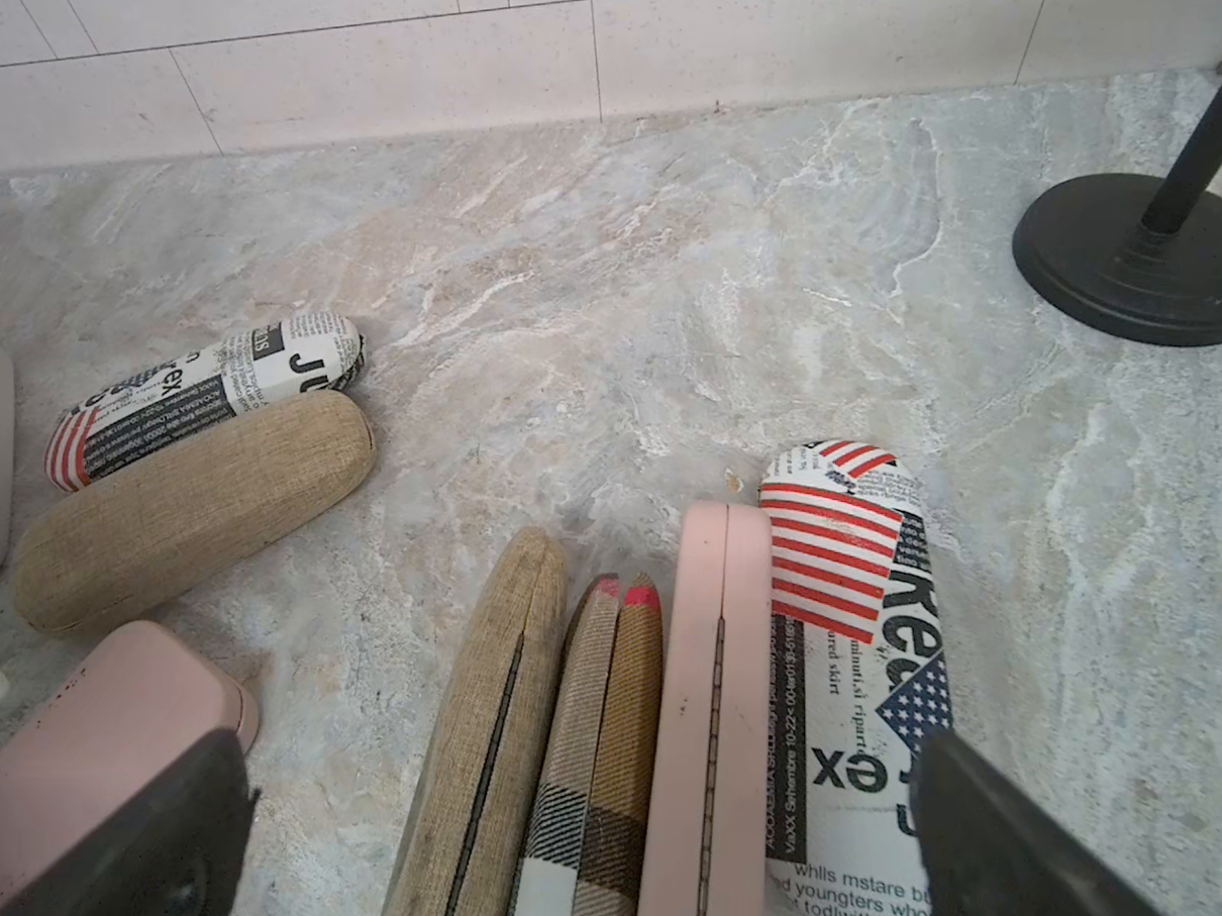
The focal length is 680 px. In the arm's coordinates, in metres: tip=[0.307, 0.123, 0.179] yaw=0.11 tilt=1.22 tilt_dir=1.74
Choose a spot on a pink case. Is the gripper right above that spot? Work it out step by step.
Pink case: pixel (145, 695)
Going straight down, the gripper lands at: (635, 896)
Gap right in the image ≈ -0.186 m
Gap up in the image ≈ 0.065 m
Image right, in the arm's axes = (cos(yaw), sin(yaw)) = (cos(0.11), sin(0.11)) = (0.994, 0.110)
Image up, in the arm's axes = (-sin(yaw), cos(yaw)) = (-0.110, 0.994)
Move = gap right · image right + gap up · image up = -0.186 · (0.994, 0.110) + 0.065 · (-0.110, 0.994) = (-0.192, 0.044) m
Target = tip + move = (0.307, 0.123) + (-0.192, 0.044) = (0.115, 0.167) m
Length of the move = √((-0.192)² + 0.044²) = 0.197 m
Lined up (within 0.02 m)? 0.197 ≥ 0.02, so no
